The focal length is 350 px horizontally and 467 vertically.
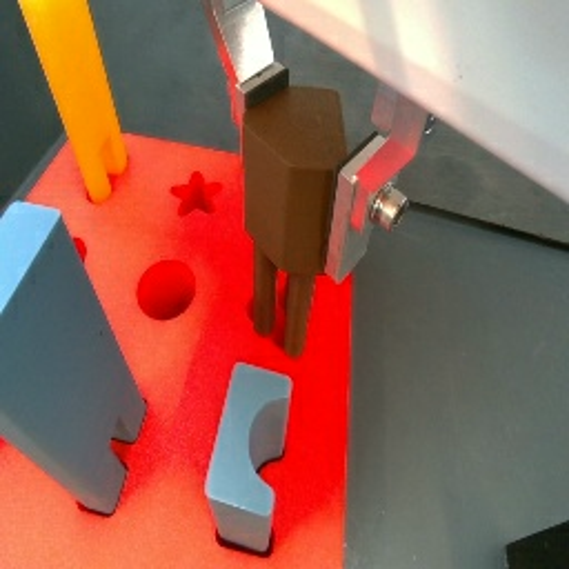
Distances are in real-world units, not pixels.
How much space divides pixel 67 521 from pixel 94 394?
0.193 feet

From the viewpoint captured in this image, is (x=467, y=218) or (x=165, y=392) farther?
(x=467, y=218)

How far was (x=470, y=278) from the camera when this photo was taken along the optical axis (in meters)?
0.297

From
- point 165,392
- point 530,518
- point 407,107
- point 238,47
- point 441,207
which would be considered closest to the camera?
point 407,107

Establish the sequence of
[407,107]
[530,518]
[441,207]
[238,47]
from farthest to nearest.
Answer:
1. [441,207]
2. [530,518]
3. [238,47]
4. [407,107]

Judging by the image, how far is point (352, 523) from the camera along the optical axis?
0.665 ft

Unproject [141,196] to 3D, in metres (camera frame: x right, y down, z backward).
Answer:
(-0.098, -0.049, -0.249)

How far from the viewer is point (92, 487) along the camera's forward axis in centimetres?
13.5

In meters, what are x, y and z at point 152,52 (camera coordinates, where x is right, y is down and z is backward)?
(-0.124, -0.173, -0.340)

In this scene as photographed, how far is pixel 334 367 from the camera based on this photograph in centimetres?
19.4

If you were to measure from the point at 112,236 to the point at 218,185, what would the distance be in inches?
3.13

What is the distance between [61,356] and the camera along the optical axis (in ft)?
0.351

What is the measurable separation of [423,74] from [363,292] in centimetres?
21.9

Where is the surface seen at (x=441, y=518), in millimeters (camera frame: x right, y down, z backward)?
(98, 104, -206)

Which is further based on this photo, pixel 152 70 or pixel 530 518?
pixel 152 70

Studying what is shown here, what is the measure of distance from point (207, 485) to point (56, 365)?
55mm

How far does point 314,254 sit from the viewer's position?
134 mm

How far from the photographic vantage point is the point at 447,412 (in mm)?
239

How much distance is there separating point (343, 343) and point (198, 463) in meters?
0.092

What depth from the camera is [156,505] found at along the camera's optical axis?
15.6 centimetres

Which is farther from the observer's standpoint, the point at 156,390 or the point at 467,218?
the point at 467,218

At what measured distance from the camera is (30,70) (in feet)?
1.042

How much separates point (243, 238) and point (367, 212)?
0.458ft
